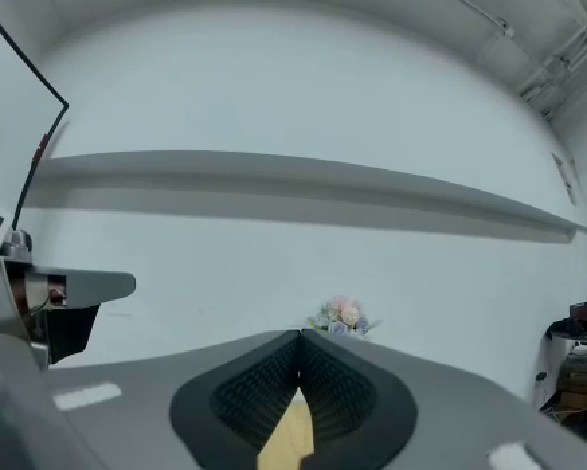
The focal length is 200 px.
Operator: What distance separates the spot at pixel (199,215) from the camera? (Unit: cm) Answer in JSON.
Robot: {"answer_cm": 66.6}
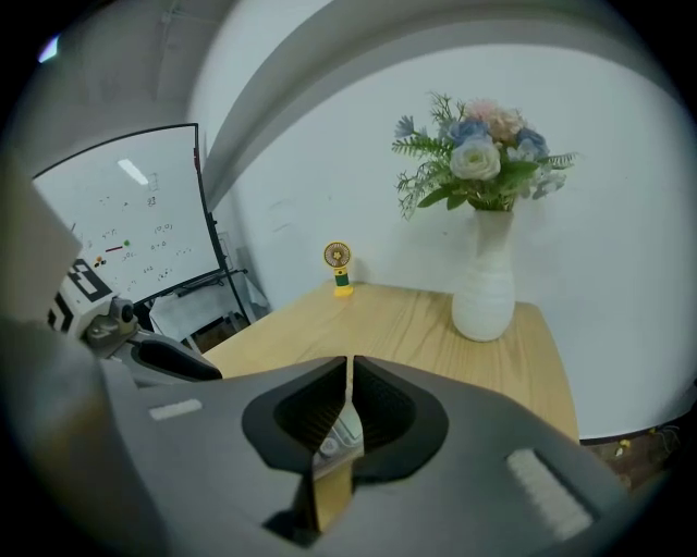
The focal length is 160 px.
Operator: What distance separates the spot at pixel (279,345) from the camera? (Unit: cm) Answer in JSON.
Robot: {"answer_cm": 29.3}
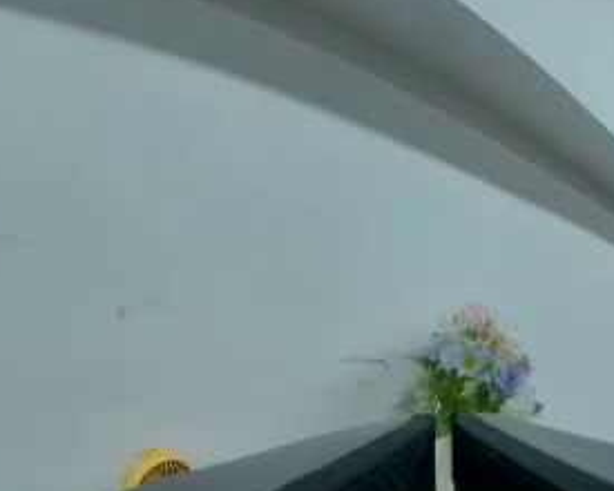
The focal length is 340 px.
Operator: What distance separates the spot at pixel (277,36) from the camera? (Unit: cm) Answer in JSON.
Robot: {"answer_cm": 45.7}
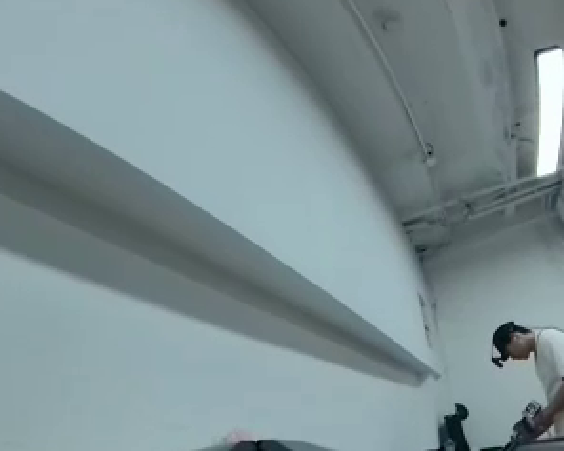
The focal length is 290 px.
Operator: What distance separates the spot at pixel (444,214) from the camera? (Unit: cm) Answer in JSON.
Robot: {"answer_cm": 294.8}
